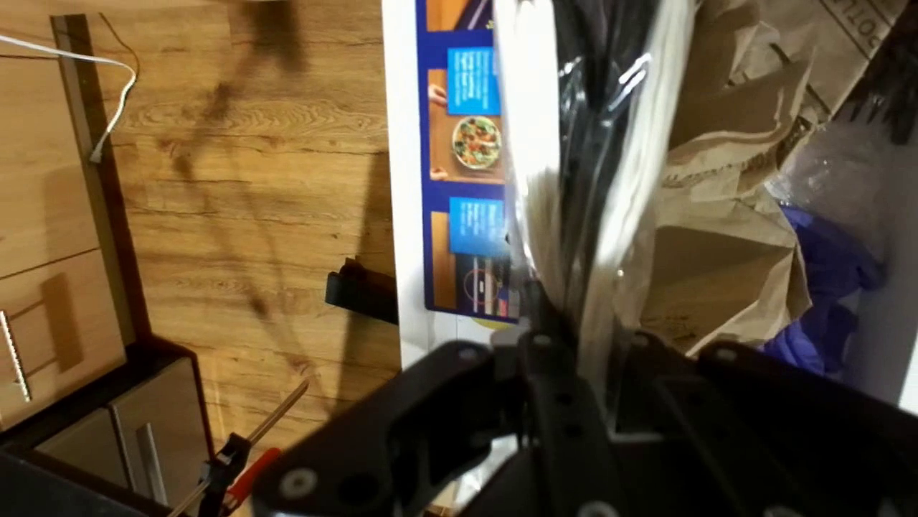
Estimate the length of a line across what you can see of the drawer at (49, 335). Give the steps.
Physical size ≈ 30.7 cm
Opposite edges: (34, 269), (63, 395)
Apparent size = √((63 − 34)² + (395 − 269)²) = 129 px
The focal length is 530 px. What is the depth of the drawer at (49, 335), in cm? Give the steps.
Distance from the camera = focal length × physical size / apparent size = 530 × 30.7 / 129 = 126.1 cm
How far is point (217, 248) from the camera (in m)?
1.324
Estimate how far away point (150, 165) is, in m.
1.309
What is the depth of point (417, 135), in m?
0.245
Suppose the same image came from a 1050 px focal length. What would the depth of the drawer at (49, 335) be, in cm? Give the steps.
Distance from the camera = focal length × physical size / apparent size = 1050 × 30.7 / 129 = 249.9 cm
